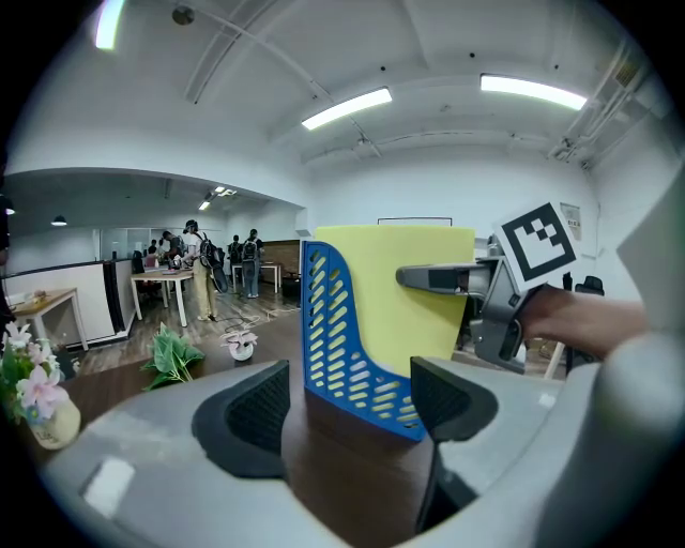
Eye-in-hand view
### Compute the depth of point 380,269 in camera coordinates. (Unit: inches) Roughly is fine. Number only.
8

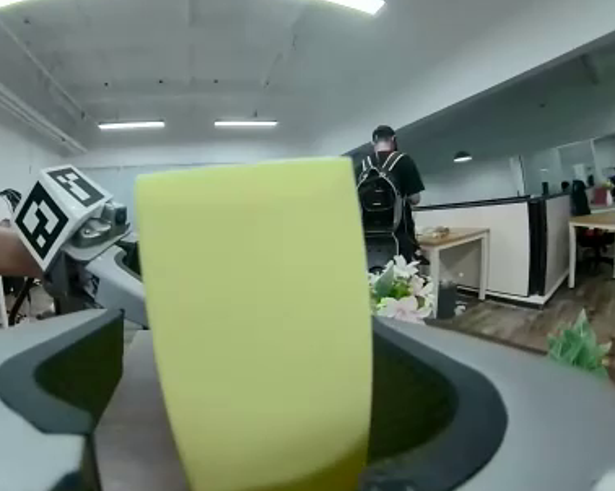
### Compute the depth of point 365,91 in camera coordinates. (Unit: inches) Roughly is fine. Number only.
141

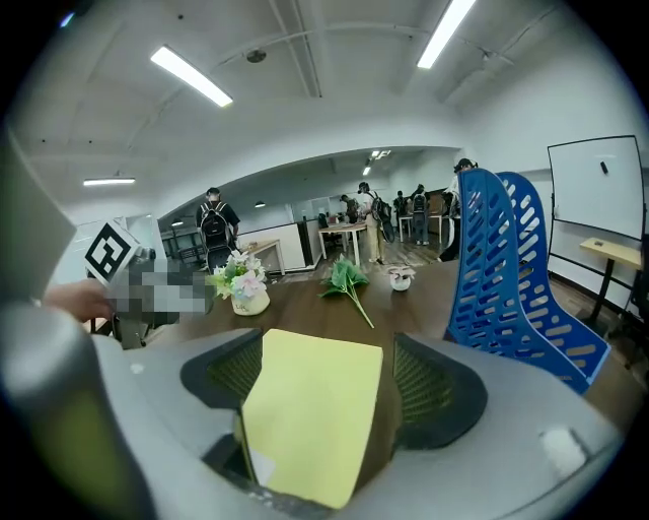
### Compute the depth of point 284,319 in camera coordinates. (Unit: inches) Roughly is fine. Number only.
16

